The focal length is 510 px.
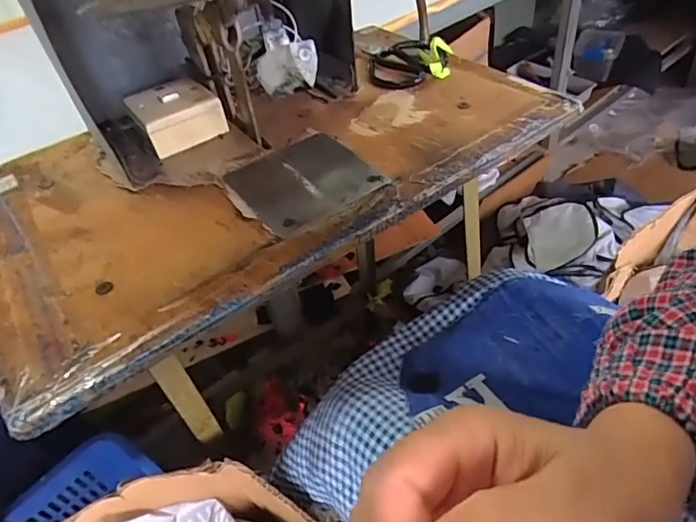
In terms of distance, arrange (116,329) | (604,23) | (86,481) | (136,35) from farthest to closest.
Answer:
1. (604,23)
2. (86,481)
3. (136,35)
4. (116,329)

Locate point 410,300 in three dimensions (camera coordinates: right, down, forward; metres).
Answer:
(0.168, 0.105, 1.334)

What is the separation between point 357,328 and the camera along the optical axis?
1253 millimetres

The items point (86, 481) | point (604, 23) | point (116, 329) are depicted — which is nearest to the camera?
point (116, 329)

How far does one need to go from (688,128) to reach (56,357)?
2.214 m

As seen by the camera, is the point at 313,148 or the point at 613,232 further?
the point at 613,232

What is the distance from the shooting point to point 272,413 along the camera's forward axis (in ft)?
3.648

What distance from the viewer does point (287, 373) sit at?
3.773 feet

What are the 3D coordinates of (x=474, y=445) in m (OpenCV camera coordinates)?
(0.041, 0.060, 0.162)

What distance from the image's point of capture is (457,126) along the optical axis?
0.560 metres

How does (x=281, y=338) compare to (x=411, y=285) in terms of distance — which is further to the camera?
(x=411, y=285)

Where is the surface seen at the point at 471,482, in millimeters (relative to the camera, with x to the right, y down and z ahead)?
(39, 70, 159)

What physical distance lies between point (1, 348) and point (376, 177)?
1.138ft

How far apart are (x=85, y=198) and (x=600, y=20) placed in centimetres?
233.1

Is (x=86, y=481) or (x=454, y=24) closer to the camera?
(x=86, y=481)

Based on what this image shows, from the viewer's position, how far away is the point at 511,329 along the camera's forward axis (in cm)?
49.1

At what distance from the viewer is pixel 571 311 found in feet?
1.539

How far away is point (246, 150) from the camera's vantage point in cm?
57.6

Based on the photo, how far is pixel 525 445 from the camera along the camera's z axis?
0.535 ft

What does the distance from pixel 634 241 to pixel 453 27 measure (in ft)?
2.015

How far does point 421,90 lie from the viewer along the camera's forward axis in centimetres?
63.1

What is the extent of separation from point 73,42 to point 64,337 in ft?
1.295

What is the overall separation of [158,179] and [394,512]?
0.484 m
